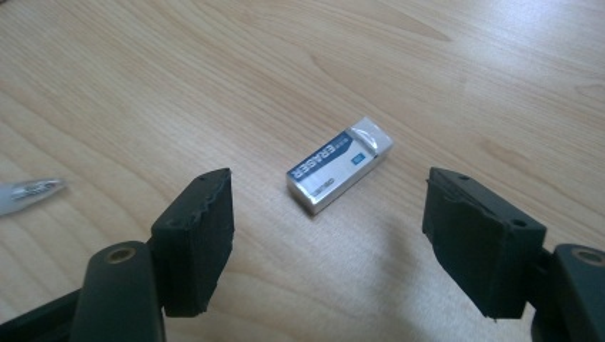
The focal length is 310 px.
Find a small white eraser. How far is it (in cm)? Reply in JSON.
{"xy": [330, 170], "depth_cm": 12.0}
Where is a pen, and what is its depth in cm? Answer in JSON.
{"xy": [22, 194], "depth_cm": 12.0}
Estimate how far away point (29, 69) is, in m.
0.158
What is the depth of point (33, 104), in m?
0.148
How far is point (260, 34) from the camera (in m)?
0.167
